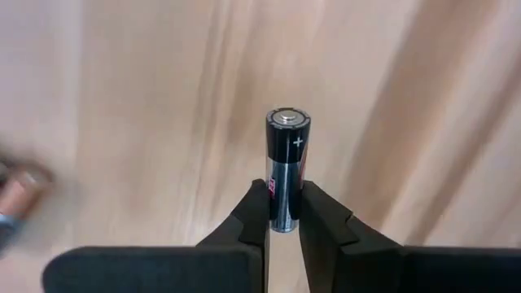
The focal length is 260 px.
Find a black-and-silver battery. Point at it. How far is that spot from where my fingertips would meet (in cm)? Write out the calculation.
Where the fingertips would meet: pixel (286, 194), depth ~ 11.0 cm
Black-and-silver battery: pixel (288, 121), depth ~ 8.0 cm
Ahead = object depth - fingertip depth = 8.0 - 11.0 = -3.0 cm
Right of the fingertips ~ -0.2 cm
Down from the fingertips ~ -2.7 cm
Straight-line distance = sqrt(ahead**2 + right**2 + down**2) = sqrt((-3.0)**2 + (-0.2)**2 + (-2.7)**2) = 4.0 cm
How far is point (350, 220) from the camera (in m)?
0.071
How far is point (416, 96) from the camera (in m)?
0.142
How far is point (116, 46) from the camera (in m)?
0.106
